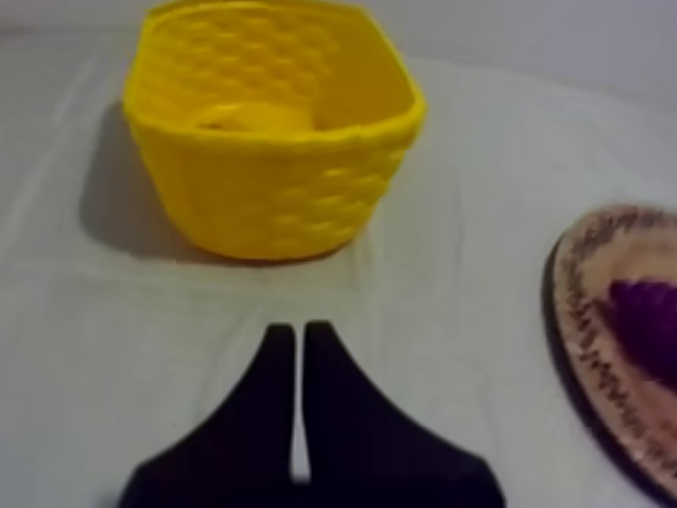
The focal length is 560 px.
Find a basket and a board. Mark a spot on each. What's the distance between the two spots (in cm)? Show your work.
Basket: pixel (269, 139), depth ≈ 29.6 cm
Board: pixel (615, 326), depth ≈ 35.9 cm
Offset in the image plane ≈ 27.8 cm
Depth offset = 35.9 − 29.6 = 6.3 cm
Distance = √(offset in the image plane² + depth offset²) = √(27.8² + 6.3²) = 28.5 cm
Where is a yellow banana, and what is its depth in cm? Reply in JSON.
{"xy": [246, 116], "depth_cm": 51.2}
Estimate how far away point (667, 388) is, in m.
0.328
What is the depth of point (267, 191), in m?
0.326
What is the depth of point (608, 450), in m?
0.292
